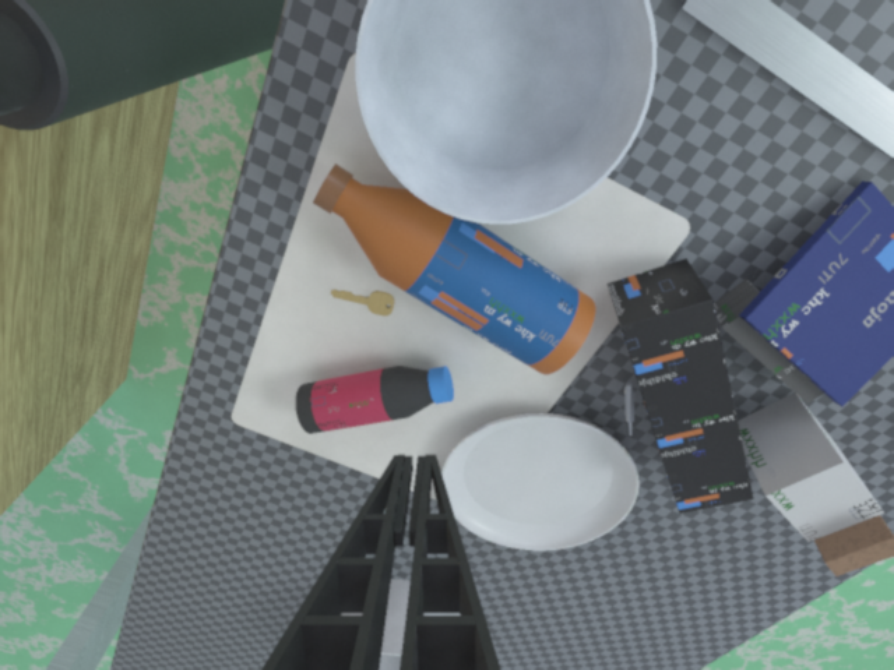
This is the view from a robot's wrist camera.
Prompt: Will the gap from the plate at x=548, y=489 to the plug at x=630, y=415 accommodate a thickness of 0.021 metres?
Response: No.

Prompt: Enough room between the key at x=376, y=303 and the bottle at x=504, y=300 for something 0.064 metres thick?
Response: No.

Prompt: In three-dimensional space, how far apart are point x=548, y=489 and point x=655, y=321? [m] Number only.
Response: 0.245

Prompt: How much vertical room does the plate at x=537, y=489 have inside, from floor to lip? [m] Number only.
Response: 0.016

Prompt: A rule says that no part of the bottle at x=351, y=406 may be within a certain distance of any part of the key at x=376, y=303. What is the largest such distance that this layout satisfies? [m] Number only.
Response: 0.044

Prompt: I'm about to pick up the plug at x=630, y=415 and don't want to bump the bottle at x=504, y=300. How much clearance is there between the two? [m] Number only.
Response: 0.089

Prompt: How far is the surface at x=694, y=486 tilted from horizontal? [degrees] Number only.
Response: 0

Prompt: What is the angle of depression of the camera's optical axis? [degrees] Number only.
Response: 56

